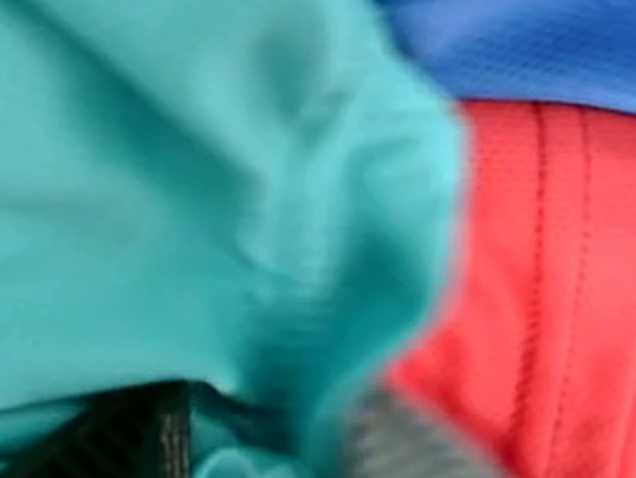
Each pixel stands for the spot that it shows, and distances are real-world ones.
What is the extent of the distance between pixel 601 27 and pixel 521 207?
26 mm

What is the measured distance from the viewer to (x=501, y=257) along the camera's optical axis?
133 mm

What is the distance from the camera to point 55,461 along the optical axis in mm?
102

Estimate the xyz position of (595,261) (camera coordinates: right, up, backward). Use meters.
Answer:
(0.038, -0.003, -0.129)

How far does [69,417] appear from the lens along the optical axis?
0.12m

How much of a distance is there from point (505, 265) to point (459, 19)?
0.04 m

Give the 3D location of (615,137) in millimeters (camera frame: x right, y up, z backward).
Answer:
(40, 14, -128)

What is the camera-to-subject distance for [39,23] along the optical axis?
0.319ft

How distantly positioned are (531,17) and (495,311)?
43 mm

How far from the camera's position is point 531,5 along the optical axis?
0.12 metres

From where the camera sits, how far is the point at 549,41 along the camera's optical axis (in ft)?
0.41

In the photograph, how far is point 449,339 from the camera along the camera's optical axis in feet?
0.46

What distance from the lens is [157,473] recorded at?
4.50 inches

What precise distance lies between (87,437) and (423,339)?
0.179 feet

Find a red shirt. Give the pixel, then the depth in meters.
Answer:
(557, 293), 0.132 meters

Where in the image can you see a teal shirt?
[59,157]
